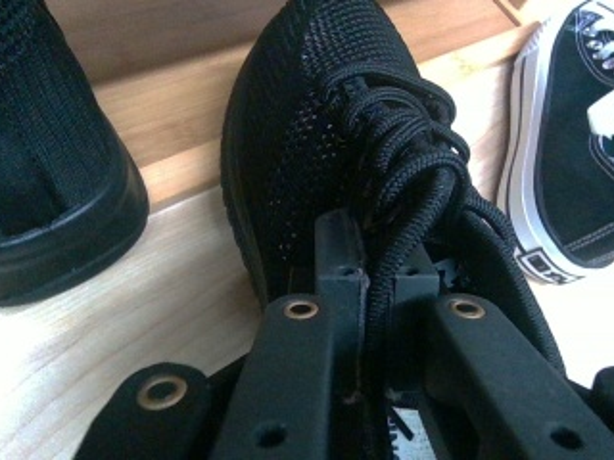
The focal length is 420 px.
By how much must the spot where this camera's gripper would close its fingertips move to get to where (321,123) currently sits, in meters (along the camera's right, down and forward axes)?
(-0.009, -0.039, 0.008)

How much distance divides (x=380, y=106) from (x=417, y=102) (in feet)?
0.049

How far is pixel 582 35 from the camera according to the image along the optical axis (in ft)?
0.951

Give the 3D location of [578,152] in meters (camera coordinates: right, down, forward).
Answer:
(0.148, -0.042, 0.221)

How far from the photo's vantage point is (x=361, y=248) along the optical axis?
91mm

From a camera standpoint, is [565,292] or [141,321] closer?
[141,321]

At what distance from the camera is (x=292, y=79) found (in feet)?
0.434

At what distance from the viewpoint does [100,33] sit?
0.239 metres

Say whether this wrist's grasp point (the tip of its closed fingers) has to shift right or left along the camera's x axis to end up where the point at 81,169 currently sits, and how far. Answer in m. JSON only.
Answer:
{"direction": "left", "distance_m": 0.089}

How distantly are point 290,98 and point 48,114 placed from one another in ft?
0.239

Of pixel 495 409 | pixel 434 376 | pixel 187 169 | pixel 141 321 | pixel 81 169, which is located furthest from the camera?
pixel 187 169

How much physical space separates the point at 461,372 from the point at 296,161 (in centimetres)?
8.2

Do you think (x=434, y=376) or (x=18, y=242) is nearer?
(x=434, y=376)

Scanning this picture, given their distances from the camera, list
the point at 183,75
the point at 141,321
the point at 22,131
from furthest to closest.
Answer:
1. the point at 183,75
2. the point at 141,321
3. the point at 22,131

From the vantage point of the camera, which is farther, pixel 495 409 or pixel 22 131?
pixel 22 131

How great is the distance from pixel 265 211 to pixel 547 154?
0.184 meters

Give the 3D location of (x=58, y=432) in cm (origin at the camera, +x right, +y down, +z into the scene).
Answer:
(-9.6, 7.8, 16.3)

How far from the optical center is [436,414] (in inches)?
2.88

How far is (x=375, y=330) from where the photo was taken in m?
0.082

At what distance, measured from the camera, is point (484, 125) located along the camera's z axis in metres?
0.289

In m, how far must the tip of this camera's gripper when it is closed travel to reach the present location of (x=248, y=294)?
0.101

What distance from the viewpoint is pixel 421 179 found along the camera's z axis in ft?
0.313

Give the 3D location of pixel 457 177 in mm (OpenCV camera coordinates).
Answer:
(36, -12, 97)

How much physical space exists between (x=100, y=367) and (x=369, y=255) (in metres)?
0.141

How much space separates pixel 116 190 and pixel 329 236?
9.9cm

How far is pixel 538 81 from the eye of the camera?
27.4 cm

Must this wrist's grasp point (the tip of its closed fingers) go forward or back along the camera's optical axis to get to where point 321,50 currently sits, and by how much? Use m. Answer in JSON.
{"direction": "forward", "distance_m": 0.021}
